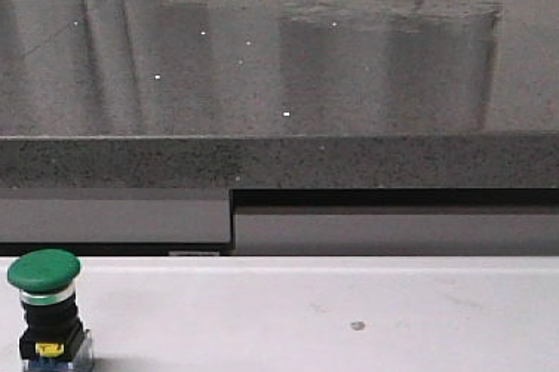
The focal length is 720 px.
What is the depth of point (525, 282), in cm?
49.6
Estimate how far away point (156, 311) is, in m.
0.483
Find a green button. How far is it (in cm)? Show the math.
Pixel: (48, 270)
Opposite edges: (8, 271), (79, 271)
Apparent size = 79 - 8 = 71 px
Actual size ≈ 3.7 cm
Depth = focal length · actual size / apparent size = 720 · 3.7 / 71 = 37.5 cm
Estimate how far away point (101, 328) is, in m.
0.470
